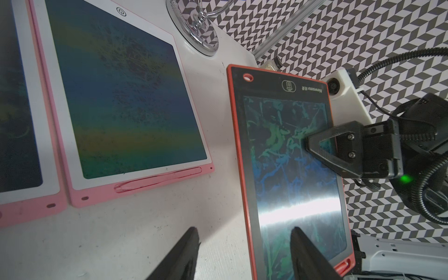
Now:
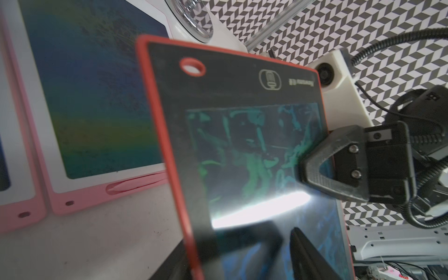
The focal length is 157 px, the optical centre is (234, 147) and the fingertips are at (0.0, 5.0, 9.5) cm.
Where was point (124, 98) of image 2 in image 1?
[133, 111]
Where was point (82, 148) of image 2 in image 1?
[96, 154]
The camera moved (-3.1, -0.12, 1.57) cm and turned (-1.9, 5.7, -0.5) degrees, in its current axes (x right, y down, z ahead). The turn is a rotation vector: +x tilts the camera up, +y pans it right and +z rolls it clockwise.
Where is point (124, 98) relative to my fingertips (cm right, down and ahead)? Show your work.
Match in image 1: (133, 111)
Lens distortion: small
Without the rotation = (133, 111) rotated by (1.9, -5.7, 0.5) degrees = (109, 102)
Disparity in x = 109 - 124 = -15 px
Pixels from centre = 109 - 234 = -125 px
Depth = (focal length * move right - pixels from centre * move ahead) / disparity = (157 * (-3.1) - (-125) * 1.57) / (-15) = (-486.7 - (-196.25)) / (-15) = -290.45 / (-15) = 19.4 cm
Right of the camera ~ -13.6 cm
Down from the camera ~ -5.8 cm
From the fingertips = (right, down, depth) - fingertips = (-13.6, -5.8, 19.4) - (0.0, 5.0, 9.5) = (-13.6, -10.8, 9.9) cm
Between the fingers? no
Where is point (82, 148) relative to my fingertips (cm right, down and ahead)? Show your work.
Match in image 1: (96, 154)
Lens distortion: small
Without the rotation = (96, 154) rotated by (1.9, -5.7, 0.5) degrees = (66, 148)
Disparity in x = 66 - 82 = -16 px
Pixels from centre = 66 - 234 = -168 px
Depth = (focal length * move right - pixels from centre * move ahead) / disparity = (157 * (-3.1) - (-168) * 1.57) / (-16) = (-486.7 - (-263.76)) / (-16) = -222.94 / (-16) = 13.9 cm
Right of the camera = (x - centre x) * depth / focal length = (82 - 234) * 13.9 / 157 = -13.5 cm
Down from the camera = (y - centre y) * depth / focal length = (148 - 147) * 13.9 / 157 = 0.1 cm
From the fingertips = (right, down, depth) - fingertips = (-13.5, 0.1, 13.9) - (0.0, 5.0, 9.5) = (-13.5, -4.9, 4.4) cm
Between the fingers? no
